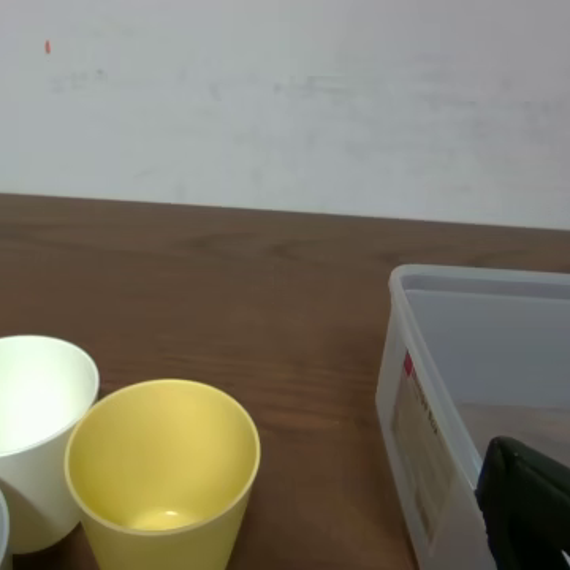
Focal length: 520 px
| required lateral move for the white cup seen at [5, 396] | left |
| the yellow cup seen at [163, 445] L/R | left |
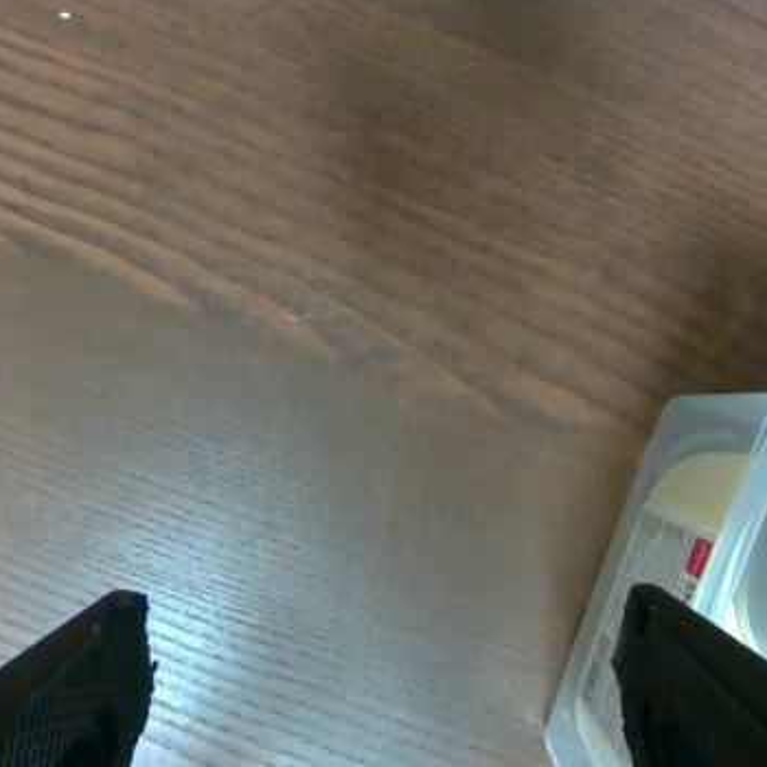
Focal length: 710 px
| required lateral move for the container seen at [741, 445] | right |
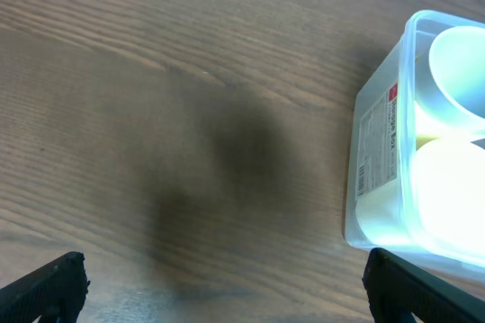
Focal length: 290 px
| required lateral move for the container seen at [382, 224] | right |
